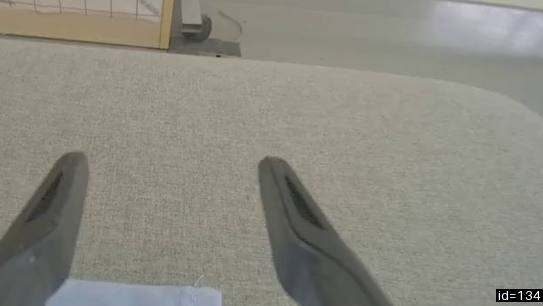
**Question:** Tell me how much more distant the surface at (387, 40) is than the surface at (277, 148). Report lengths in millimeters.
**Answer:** ~823 mm

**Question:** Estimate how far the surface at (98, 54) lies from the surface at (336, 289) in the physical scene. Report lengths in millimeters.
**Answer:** ~280 mm

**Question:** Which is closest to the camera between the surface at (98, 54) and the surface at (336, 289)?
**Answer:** the surface at (336, 289)

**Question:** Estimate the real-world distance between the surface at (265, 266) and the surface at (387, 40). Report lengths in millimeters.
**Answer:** ~975 mm

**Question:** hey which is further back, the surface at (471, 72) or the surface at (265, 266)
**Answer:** the surface at (471, 72)

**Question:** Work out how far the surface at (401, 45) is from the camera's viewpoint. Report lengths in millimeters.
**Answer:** ~1099 mm

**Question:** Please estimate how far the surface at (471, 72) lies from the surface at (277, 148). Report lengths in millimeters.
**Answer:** ~937 mm

